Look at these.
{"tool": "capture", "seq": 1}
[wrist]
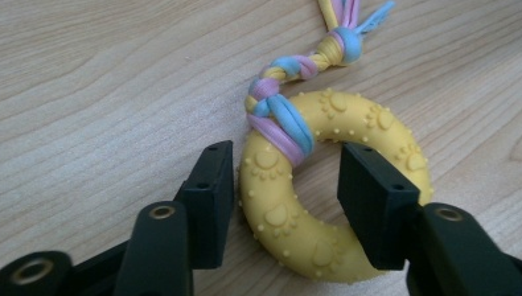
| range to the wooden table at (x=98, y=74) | 122 millimeters |
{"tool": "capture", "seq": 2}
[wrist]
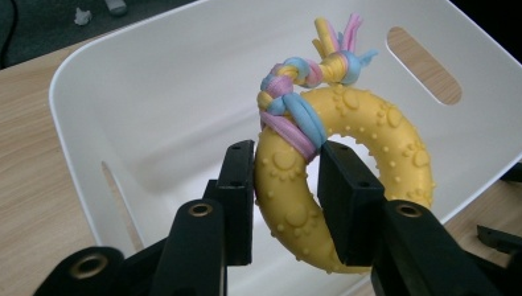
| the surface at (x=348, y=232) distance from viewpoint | 77 millimeters |
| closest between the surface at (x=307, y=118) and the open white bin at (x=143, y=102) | The surface at (x=307, y=118) |
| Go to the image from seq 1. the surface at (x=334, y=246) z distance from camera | 85 millimeters |
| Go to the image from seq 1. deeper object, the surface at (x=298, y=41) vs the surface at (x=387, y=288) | The surface at (x=298, y=41) |
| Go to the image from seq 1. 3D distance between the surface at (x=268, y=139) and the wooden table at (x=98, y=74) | 82 millimeters |
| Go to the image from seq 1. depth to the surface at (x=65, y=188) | 107 millimeters |
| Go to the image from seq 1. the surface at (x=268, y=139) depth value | 96 millimeters |
